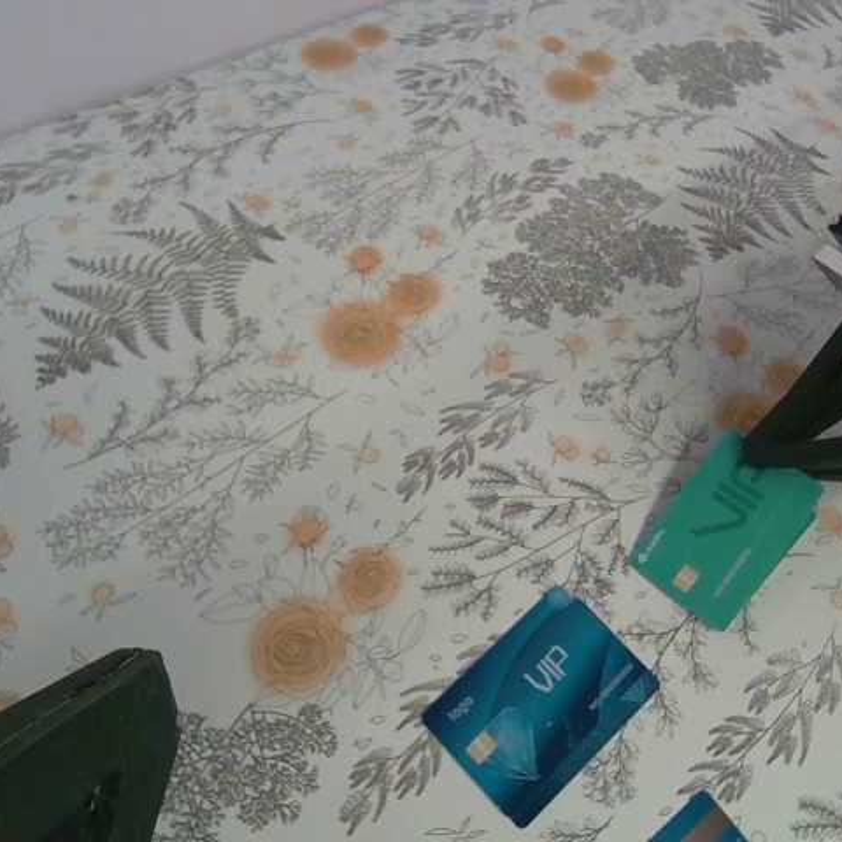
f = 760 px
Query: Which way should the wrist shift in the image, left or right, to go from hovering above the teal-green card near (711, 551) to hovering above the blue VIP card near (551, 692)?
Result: left
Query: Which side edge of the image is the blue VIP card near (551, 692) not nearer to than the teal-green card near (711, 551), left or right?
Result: right
